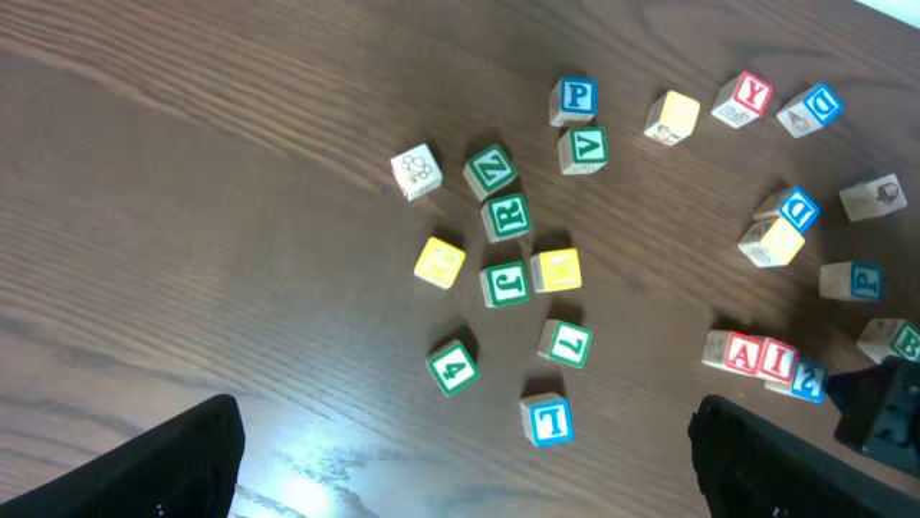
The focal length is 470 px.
Dragging the mouse pointer from the red-edged block near (778, 364) to the yellow cube near (442, 258) in this image, which way would it move, left or right? Answer: Left.
If the camera were rotated 180 degrees about its viewing axis, would the red-edged block near (778, 364) appear to the left of the gripper? Answer: Yes.
